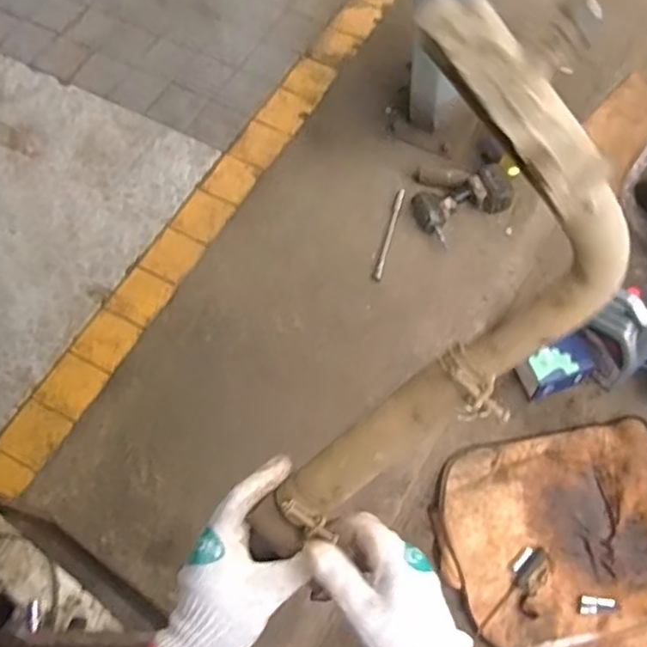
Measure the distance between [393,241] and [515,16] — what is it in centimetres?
92.9

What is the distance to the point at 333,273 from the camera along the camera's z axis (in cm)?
182.2

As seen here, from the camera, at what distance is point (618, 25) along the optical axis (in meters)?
2.154

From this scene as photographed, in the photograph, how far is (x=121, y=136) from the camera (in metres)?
2.095

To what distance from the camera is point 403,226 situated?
6.150ft

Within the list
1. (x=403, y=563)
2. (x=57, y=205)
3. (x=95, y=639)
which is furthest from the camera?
(x=57, y=205)

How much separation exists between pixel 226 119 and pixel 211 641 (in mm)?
1917

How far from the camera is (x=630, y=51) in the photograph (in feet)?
7.033

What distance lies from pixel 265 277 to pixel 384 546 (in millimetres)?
1405

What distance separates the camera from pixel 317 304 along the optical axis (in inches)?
70.14

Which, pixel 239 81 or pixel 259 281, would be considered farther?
pixel 239 81

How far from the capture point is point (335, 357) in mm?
1747

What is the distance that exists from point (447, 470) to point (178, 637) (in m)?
1.195

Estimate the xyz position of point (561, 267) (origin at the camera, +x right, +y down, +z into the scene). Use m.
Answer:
(0.692, -0.159, 1.848)

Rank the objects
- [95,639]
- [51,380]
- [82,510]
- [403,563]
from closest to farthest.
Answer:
[403,563] → [95,639] → [82,510] → [51,380]

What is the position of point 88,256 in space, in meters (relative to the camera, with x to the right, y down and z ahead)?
(-0.665, -0.180, 1.959)

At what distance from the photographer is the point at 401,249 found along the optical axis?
72.69 inches

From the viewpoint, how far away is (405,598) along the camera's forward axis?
44.1 centimetres

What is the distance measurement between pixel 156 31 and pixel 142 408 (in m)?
1.281

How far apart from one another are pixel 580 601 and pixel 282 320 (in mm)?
1032

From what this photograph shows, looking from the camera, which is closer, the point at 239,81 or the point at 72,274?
the point at 72,274

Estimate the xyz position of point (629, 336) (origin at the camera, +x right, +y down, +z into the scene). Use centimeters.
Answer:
(72.4, 3.0, 147.2)

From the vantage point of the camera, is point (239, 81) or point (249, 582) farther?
point (239, 81)
